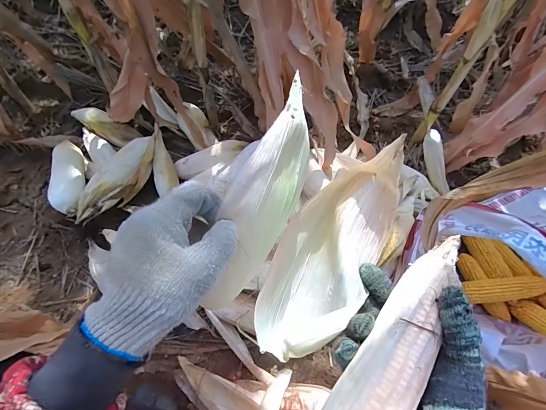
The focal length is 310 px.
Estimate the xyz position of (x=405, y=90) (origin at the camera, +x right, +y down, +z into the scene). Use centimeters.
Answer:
(49.5, -42.8, 117.4)

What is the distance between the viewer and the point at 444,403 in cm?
23.0

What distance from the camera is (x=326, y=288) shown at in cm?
33.6

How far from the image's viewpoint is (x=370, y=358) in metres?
0.25

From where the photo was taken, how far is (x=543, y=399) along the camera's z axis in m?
0.44

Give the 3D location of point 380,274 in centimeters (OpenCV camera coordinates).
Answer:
(10.5, 6.8, 30.7)

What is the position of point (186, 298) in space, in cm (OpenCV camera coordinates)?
(-6.1, 6.7, 22.3)

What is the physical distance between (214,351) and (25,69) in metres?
1.14

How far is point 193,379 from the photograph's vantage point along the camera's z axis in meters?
0.60

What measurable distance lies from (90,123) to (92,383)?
0.94 m

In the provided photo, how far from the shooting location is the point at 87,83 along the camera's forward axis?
3.457 feet

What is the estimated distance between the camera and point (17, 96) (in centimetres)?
92.5

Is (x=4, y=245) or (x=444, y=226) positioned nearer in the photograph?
(x=444, y=226)

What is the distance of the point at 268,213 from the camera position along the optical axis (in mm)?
288

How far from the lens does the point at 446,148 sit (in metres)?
0.84

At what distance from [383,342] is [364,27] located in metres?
1.12

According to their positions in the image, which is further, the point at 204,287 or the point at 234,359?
the point at 234,359

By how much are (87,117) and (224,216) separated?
900 millimetres

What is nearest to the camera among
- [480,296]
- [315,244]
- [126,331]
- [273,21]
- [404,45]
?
[126,331]

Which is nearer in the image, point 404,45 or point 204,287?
point 204,287

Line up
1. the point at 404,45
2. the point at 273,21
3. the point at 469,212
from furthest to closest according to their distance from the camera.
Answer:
the point at 404,45
the point at 469,212
the point at 273,21

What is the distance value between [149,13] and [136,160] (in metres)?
0.34

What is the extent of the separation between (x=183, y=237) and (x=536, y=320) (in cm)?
86.6
